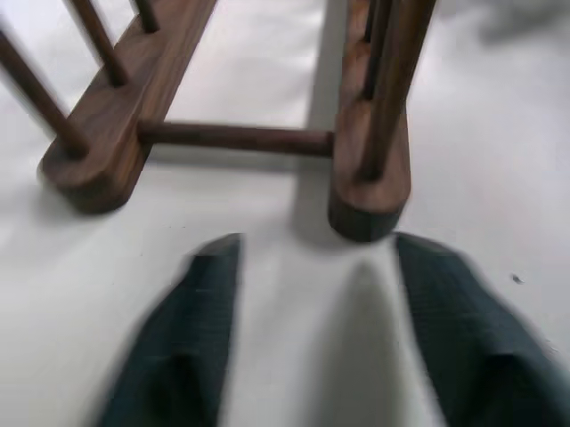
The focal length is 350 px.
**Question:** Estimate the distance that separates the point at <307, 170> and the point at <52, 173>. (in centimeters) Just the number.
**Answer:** 8.4

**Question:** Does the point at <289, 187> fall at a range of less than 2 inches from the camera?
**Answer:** no

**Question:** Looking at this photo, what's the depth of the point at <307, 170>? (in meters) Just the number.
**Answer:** 0.129

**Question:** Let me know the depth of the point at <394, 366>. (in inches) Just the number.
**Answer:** 3.6

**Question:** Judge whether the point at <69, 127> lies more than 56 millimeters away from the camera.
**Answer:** yes

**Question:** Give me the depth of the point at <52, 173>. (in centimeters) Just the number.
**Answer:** 11.0

